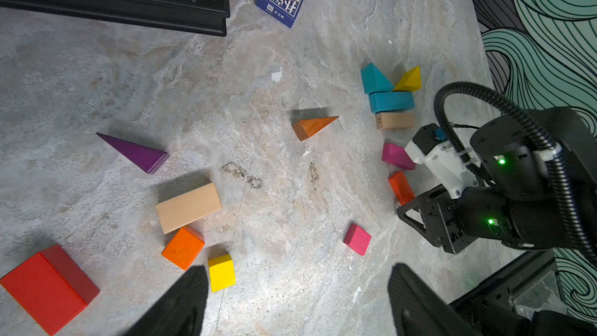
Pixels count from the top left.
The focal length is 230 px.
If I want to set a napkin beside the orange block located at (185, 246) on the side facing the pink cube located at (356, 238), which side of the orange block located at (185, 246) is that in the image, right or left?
right
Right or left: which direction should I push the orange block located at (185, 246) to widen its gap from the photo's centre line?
left
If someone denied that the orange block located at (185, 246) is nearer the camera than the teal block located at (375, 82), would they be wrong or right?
wrong
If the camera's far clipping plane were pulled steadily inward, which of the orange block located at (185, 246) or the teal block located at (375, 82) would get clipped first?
the teal block
